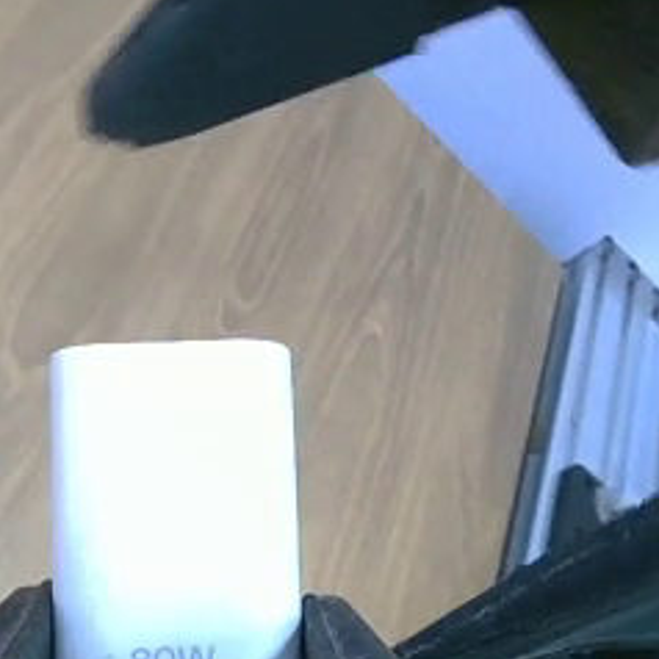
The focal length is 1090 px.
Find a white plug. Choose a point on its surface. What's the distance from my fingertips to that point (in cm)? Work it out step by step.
Where the fingertips would meet: at (183, 610), depth ≈ 14.9 cm
White plug: at (173, 433), depth ≈ 13.5 cm
Ahead = object depth - fingertip depth = 13.5 - 14.9 = -1.4 cm
Right of the fingertips ≈ -0.1 cm
Down from the fingertips ≈ -2.3 cm
Straight-line distance = √(ahead² + right² + down²) = √((-1.4)² + (-0.1)² + (-2.3)²) = 2.7 cm
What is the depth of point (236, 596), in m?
0.132
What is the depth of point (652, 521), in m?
0.114
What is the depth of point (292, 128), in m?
0.600
